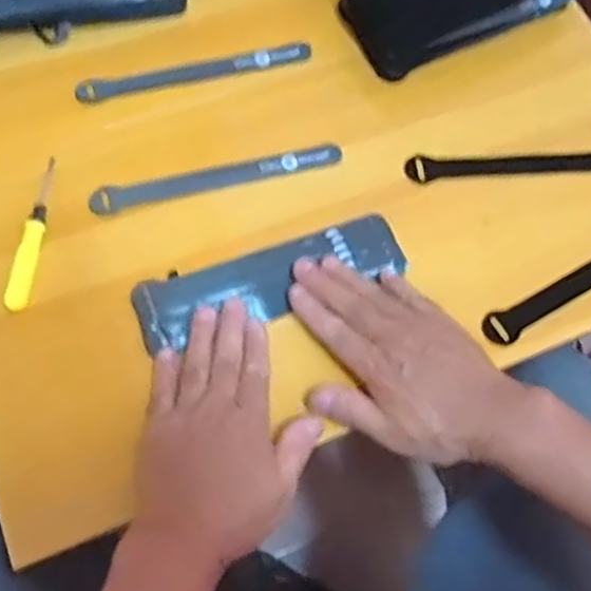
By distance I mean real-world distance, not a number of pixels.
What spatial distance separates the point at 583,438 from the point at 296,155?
0.297 m

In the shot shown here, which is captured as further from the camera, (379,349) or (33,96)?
(33,96)

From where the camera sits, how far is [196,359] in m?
0.483

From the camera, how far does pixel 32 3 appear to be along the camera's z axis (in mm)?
584

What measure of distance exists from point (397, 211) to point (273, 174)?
0.333ft

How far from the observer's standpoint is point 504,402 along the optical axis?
453 mm

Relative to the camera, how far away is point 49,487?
1.495ft

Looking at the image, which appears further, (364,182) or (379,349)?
(364,182)

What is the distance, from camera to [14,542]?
0.440 metres

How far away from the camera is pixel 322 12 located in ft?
2.124

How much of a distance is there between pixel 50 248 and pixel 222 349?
15.3cm

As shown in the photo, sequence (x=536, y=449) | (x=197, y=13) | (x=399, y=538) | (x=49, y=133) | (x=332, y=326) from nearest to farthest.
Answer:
1. (x=536, y=449)
2. (x=332, y=326)
3. (x=49, y=133)
4. (x=197, y=13)
5. (x=399, y=538)

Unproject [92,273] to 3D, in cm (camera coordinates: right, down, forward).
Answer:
(-15.0, -1.5, 52.0)

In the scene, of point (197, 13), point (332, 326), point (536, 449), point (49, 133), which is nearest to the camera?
point (536, 449)

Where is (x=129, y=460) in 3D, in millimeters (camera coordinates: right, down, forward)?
(-112, 110, 474)

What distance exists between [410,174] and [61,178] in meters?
0.274

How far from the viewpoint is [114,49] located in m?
0.608

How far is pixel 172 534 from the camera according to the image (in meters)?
0.404

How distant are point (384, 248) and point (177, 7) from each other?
281 mm

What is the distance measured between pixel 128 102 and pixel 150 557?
1.192 ft

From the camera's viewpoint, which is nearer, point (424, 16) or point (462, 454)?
point (462, 454)

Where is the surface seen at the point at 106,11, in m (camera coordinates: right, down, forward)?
(-0.163, -0.242, 0.608)

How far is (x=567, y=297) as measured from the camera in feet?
1.902
